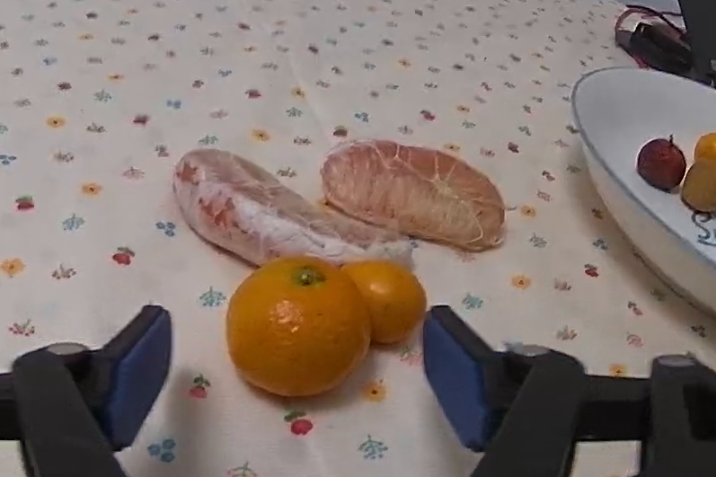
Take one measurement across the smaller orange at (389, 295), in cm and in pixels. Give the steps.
Real size ≈ 2.5 cm
Endpoints: (373, 259), (408, 336)
Size in pixels = √((408 - 373)² + (336 - 259)²) = 85 px
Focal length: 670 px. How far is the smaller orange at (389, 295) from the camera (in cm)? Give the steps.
Distance from the camera = focal length × real size / size in pixels = 670 × 2.5 / 85 = 19.7 cm
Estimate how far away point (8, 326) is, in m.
0.18
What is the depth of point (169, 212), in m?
0.23
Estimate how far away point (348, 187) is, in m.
0.25
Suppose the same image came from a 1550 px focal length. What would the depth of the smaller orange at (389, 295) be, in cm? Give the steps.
Distance from the camera = focal length × real size / size in pixels = 1550 × 2.5 / 85 = 45.6 cm
